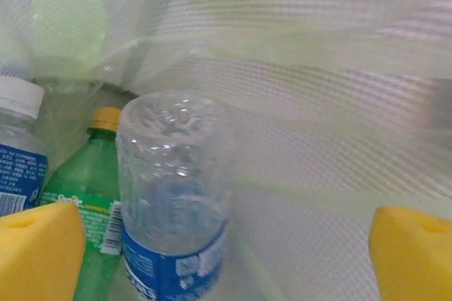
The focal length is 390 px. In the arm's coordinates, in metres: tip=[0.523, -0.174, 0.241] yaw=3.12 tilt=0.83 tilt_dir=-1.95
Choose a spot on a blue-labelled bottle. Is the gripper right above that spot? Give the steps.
Blue-labelled bottle: pixel (172, 137)
Where the gripper would land: (147, 212)
Offset right in the image ≈ 0.007 m
Offset up in the image ≈ 0.037 m
Image right, in the arm's axes = (cos(yaw), sin(yaw)) = (cos(3.12), sin(3.12)) = (-1.000, 0.022)
Image up, in the arm's axes = (-sin(yaw), cos(yaw)) = (-0.022, -1.000)
Move = offset right × image right + offset up × image up = 0.007 × (-1.000, 0.022) + 0.037 × (-0.022, -1.000) = (-0.008, -0.037) m
Target = tip + move = (0.523, -0.174) + (-0.008, -0.037) = (0.515, -0.211) m
Length of the move = √((-0.008)² + (-0.037)²) = 0.038 m
Lined up (within 0.02 m)? 0.038 ≥ 0.02, so no
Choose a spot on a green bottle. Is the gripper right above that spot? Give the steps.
Green bottle: pixel (86, 180)
Where the gripper would land: (147, 212)
Offset right in the image ≈ -0.030 m
Offset up in the image ≈ 0.018 m
Image right, in the arm's axes = (cos(yaw), sin(yaw)) = (cos(3.12), sin(3.12)) = (-1.000, 0.022)
Image up, in the arm's axes = (-sin(yaw), cos(yaw)) = (-0.022, -1.000)
Move = offset right × image right + offset up × image up = -0.030 × (-1.000, 0.022) + 0.018 × (-0.022, -1.000) = (0.030, -0.019) m
Target = tip + move = (0.523, -0.174) + (0.030, -0.019) = (0.553, -0.193) m
Length of the move = √(0.030² + (-0.019)²) = 0.036 m
Lined up (within 0.02 m)? 0.036 ≥ 0.02, so no
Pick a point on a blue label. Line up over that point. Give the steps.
Blue label: pixel (168, 279)
Where the gripper would land: (147, 212)
Offset right in the image ≈ 0.017 m
Offset up in the image ≈ -0.036 m
Image right, in the arm's axes = (cos(yaw), sin(yaw)) = (cos(3.12), sin(3.12)) = (-1.000, 0.022)
Image up, in the arm's axes = (-sin(yaw), cos(yaw)) = (-0.022, -1.000)
Move = offset right × image right + offset up × image up = 0.017 × (-1.000, 0.022) + (-0.036) × (-0.022, -1.000) = (-0.016, 0.036) m
Target = tip + move = (0.523, -0.174) + (-0.016, 0.036) = (0.507, -0.138) m
Length of the move = √((-0.016)² + 0.036²) = 0.039 m
Lined up already (within 0.02 m)? 0.039 ≥ 0.02, so no
